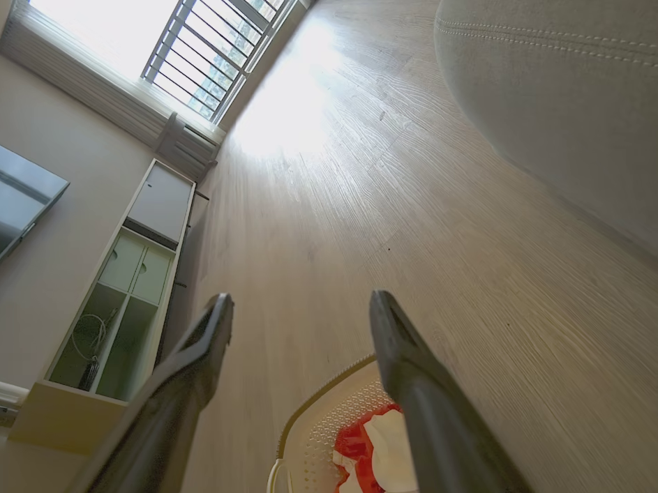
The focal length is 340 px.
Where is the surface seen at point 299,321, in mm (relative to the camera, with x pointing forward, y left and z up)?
(957, 82, -210)

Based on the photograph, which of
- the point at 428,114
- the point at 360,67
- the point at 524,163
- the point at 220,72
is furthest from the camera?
the point at 220,72

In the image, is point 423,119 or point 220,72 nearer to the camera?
point 423,119

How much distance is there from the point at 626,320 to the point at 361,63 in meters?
1.388

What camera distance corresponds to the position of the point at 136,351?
1.506m

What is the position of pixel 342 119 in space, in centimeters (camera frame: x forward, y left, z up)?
(138.1, -5.1, 50.4)

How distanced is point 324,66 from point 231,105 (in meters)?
2.011

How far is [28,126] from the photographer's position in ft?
8.461

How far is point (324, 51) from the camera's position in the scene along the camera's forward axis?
6.782 ft

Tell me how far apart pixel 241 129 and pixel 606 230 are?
304.1cm

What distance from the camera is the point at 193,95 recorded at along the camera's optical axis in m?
3.688

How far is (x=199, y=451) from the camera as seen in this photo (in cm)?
105.0

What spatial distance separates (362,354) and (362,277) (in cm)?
18.8

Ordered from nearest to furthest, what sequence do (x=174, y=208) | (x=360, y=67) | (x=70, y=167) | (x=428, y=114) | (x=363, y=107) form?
1. (x=428, y=114)
2. (x=363, y=107)
3. (x=360, y=67)
4. (x=174, y=208)
5. (x=70, y=167)

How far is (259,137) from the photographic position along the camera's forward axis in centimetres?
235.7

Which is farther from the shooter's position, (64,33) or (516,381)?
(64,33)

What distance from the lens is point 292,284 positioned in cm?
108.3

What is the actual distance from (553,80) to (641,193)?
110 mm

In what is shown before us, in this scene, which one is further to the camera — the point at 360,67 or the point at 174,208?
the point at 174,208

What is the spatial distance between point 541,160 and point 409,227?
1.320 feet

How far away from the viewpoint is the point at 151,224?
6.333ft

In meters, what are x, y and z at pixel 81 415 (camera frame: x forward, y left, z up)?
(1.085, 0.838, -0.575)

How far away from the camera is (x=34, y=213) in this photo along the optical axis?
192.4cm
